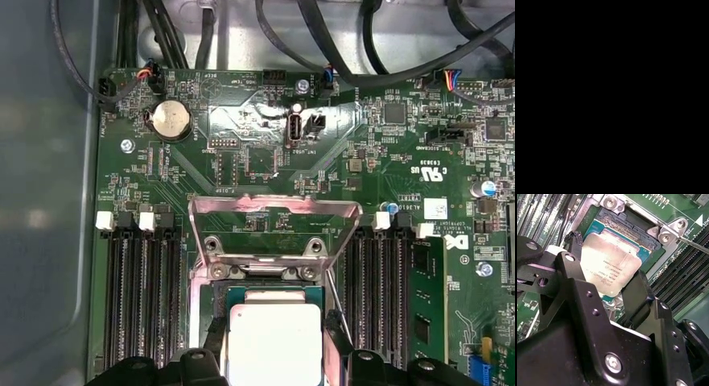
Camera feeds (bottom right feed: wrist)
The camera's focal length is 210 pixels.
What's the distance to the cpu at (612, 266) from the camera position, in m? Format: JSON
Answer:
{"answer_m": 0.150}
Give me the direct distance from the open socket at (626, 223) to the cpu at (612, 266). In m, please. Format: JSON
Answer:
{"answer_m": 0.032}
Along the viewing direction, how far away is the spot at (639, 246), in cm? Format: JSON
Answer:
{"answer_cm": 15.2}
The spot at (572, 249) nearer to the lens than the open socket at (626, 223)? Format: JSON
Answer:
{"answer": true}
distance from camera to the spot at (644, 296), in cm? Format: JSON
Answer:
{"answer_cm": 13.7}
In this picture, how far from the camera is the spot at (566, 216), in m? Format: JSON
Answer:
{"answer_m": 0.142}
